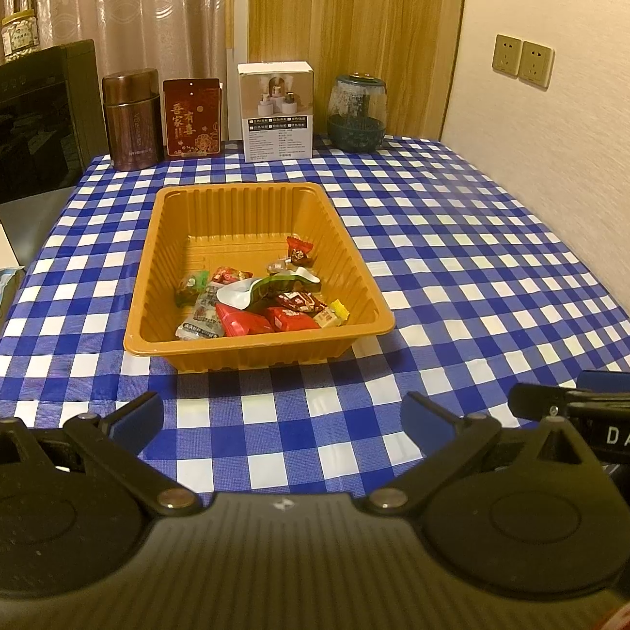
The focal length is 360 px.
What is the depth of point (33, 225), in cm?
81.8
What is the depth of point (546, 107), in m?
0.460
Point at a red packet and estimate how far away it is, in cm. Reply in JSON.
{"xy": [193, 119], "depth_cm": 60.1}
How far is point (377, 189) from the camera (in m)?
0.582
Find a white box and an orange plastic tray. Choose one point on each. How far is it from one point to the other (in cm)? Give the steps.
White box: pixel (278, 112), depth: about 59.1 cm
Orange plastic tray: pixel (244, 209), depth: about 45.7 cm
Offset across the image: about 23.1 cm
Depth offset = 59.1 - 45.7 = 13.4 cm
Straight-line distance = sqrt(offset across the image^2 + depth offset^2) = sqrt(23.1^2 + 13.4^2) = 26.7 cm
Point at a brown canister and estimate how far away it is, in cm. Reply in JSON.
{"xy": [133, 121], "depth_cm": 56.3}
